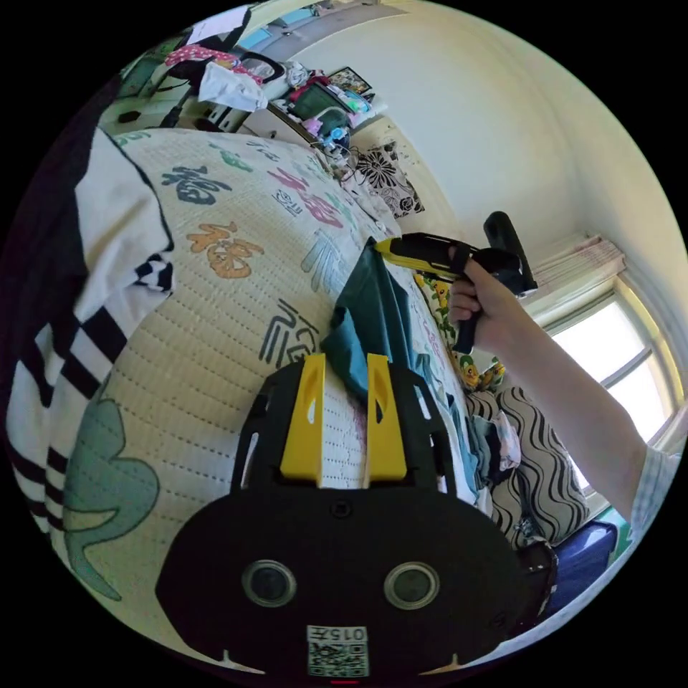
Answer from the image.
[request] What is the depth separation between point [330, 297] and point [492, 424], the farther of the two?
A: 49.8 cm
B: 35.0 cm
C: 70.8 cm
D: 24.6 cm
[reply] C
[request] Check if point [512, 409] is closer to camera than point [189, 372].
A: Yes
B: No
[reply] B
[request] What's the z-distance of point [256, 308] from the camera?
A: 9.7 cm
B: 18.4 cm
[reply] B
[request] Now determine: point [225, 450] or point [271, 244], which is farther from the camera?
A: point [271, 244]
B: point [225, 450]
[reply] A
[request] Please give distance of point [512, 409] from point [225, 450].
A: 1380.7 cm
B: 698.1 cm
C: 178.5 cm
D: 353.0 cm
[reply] C
